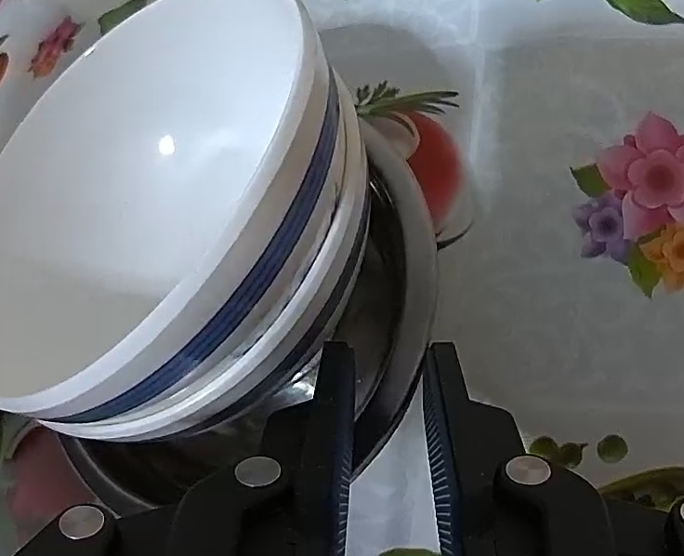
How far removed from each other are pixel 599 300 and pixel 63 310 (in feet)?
0.48

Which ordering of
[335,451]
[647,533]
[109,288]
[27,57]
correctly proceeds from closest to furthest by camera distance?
[647,533]
[335,451]
[109,288]
[27,57]

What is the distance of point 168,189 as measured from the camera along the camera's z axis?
15.4 cm

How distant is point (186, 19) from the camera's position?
133 mm

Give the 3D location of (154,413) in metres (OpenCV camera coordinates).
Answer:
(-0.033, 0.025, 0.097)

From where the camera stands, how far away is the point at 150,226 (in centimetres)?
15.6

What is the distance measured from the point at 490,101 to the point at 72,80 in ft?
0.44

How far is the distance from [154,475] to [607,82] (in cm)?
18.1

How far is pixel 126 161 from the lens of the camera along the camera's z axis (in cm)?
15.4

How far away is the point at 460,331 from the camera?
0.531 ft

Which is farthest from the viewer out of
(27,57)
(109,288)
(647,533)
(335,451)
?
(27,57)

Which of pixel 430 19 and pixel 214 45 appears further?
pixel 430 19

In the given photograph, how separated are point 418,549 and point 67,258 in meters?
0.13

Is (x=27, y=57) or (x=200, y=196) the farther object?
(x=27, y=57)

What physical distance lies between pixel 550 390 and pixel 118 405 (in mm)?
108

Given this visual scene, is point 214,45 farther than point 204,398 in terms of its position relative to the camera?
Yes

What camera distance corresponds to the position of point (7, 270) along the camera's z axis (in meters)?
0.14

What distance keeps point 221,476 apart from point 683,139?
0.511 feet

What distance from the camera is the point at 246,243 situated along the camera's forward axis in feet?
0.28

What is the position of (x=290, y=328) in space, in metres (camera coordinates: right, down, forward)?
(-0.009, 0.009, 0.102)

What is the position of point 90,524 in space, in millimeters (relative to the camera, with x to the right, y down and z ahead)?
(-35, 35, 69)

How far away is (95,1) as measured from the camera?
345mm

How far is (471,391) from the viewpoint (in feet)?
0.51
